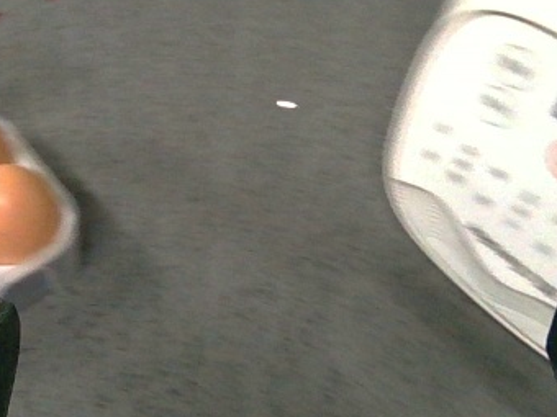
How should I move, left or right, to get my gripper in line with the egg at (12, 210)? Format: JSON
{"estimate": "left"}
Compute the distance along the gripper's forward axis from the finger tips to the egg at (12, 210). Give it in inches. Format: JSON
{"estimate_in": 6.2}
